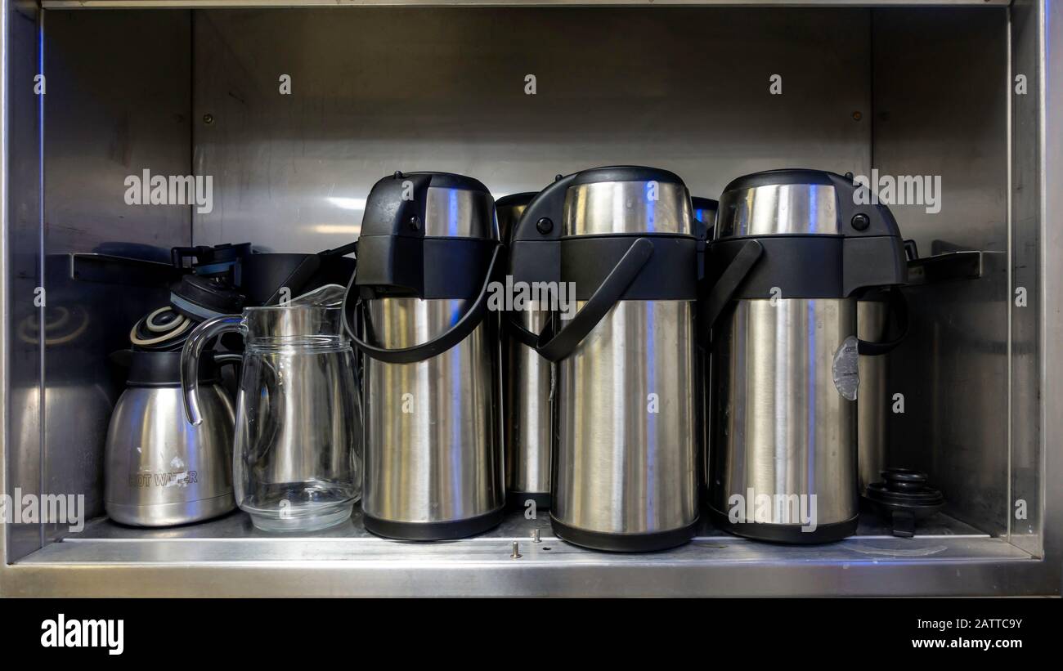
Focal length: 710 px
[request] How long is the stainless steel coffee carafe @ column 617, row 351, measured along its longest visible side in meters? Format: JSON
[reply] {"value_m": 0.346}
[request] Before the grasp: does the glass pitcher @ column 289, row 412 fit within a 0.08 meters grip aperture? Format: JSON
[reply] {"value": false}
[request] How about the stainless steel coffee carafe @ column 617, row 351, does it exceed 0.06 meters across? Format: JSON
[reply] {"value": true}
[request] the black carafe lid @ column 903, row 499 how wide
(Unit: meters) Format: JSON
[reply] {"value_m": 0.072}
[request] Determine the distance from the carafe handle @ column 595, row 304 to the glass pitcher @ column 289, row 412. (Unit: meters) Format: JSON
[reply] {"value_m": 0.365}
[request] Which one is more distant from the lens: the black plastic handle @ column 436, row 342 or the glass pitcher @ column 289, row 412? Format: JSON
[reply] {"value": "glass pitcher"}
